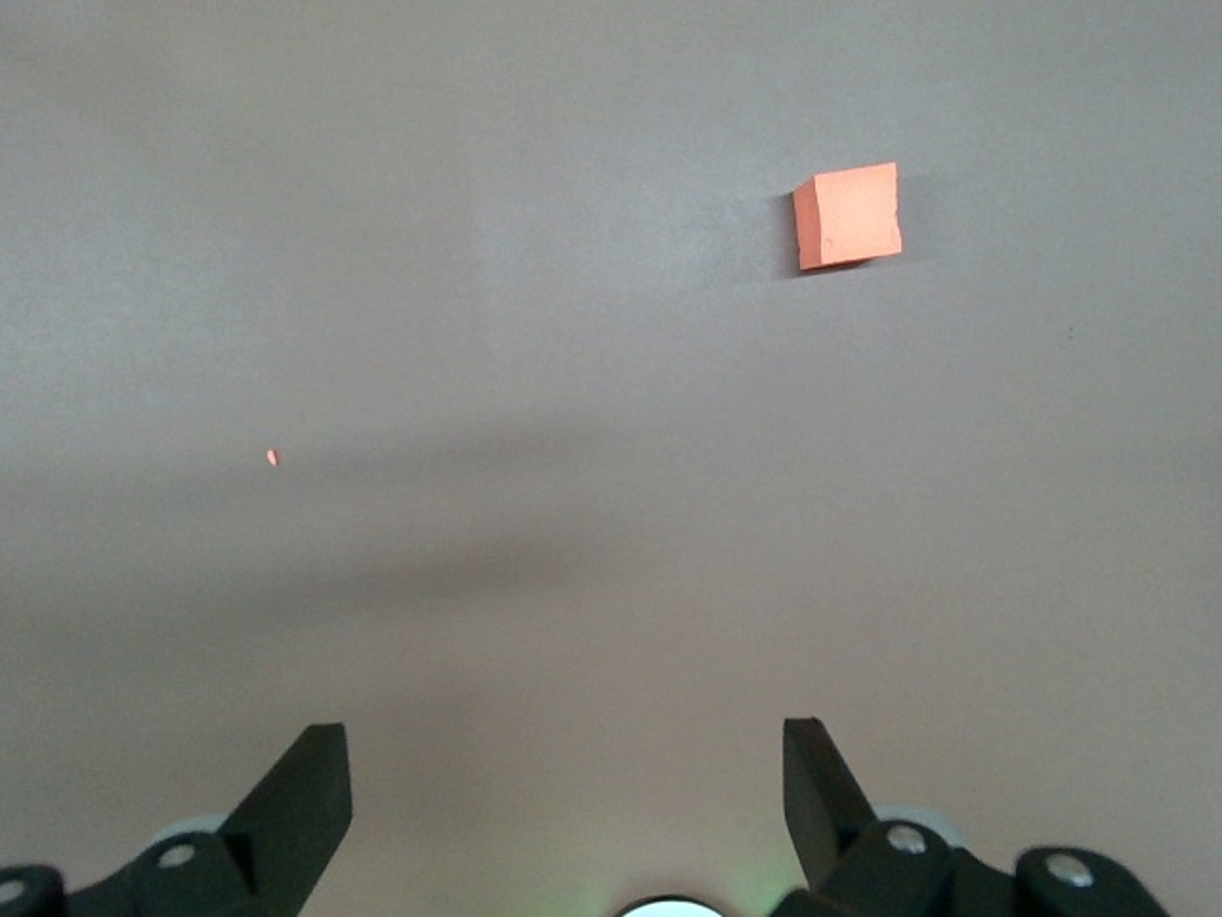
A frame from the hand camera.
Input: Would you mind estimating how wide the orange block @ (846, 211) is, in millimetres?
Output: Just about 73 millimetres.
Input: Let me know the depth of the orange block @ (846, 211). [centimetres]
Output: I'd say 53.1 centimetres.
